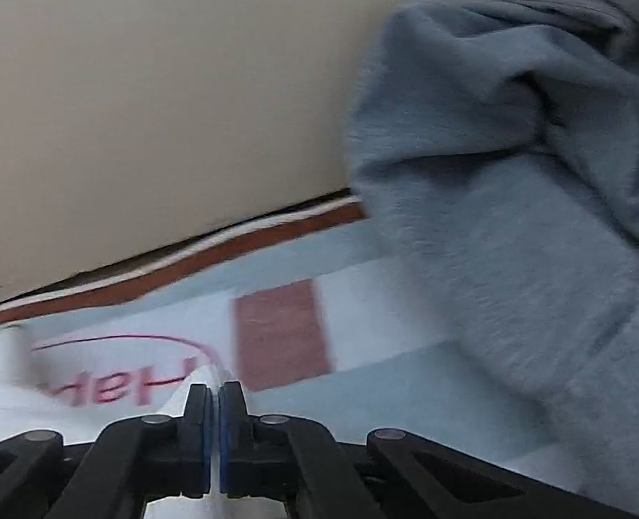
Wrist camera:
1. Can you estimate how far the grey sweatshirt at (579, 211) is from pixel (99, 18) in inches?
9.1 inches
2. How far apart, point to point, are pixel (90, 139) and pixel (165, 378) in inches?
5.2 inches
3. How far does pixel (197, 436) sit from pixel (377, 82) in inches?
7.4 inches
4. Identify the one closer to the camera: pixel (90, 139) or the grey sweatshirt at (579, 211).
the grey sweatshirt at (579, 211)
